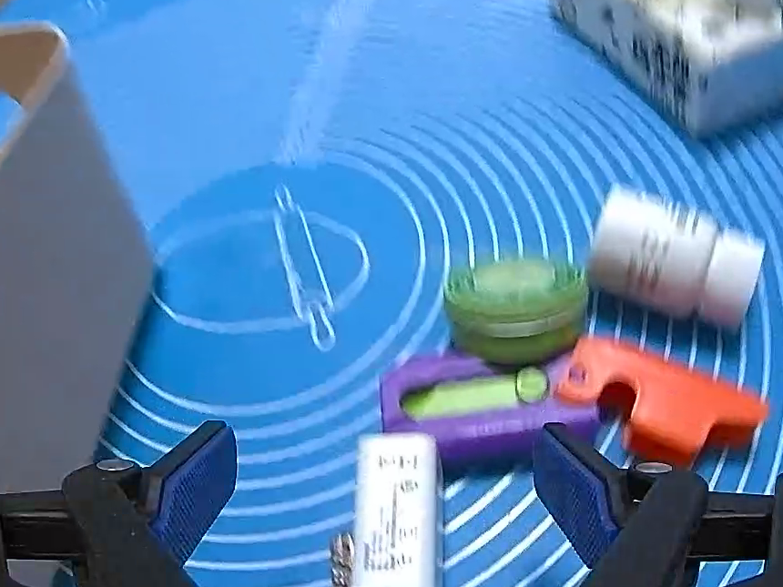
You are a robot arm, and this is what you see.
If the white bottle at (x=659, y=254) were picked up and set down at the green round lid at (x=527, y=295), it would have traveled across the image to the left.
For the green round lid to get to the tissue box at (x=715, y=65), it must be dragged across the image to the right.
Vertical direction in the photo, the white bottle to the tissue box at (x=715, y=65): up.
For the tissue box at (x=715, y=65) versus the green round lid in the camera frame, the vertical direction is up.
